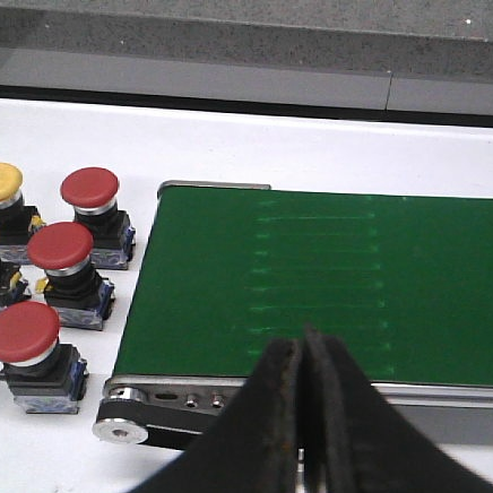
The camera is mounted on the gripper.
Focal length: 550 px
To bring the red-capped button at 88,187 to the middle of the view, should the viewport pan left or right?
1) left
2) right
1

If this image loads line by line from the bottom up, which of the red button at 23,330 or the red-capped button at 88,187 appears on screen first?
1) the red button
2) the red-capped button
1

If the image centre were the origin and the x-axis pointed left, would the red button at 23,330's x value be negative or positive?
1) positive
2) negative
1

